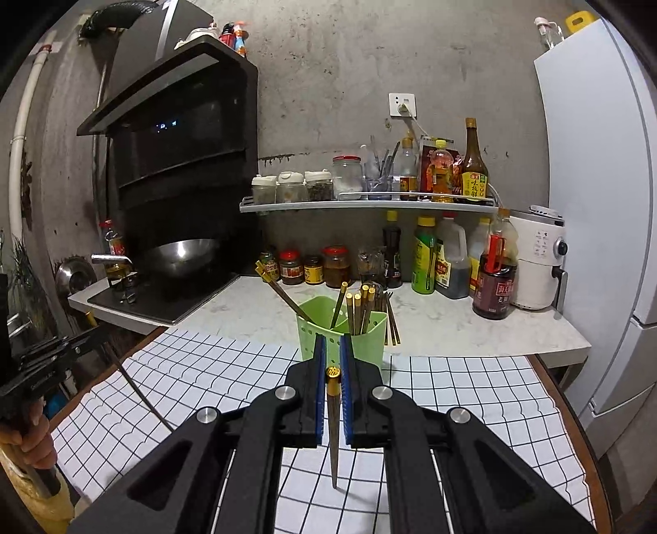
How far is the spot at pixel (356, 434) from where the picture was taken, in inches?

around 2.5 inches

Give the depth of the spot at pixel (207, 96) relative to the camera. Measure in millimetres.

around 692 millimetres

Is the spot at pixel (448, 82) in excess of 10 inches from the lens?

yes

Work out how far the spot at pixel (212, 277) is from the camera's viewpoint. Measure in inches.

around 34.7 inches

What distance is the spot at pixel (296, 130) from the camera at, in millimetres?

around 767 millimetres

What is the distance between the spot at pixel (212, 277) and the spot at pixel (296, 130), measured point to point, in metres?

around 0.618 metres

